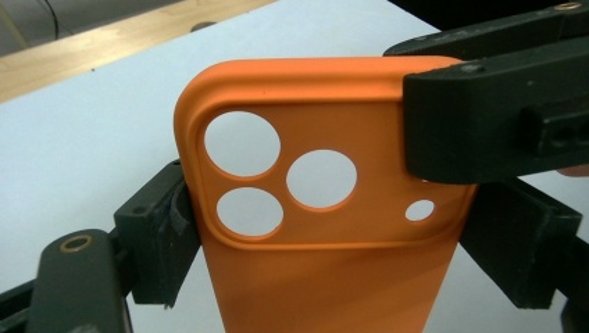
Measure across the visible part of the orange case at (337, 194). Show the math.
True span ≈ 7.0 cm
Opposite edges: (192, 198), (472, 192)
Span in pixels = √((472 - 192)² + (198 - 192)²) = 280 px
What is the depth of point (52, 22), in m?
1.389
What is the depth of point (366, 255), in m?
0.084
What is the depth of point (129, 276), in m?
0.066
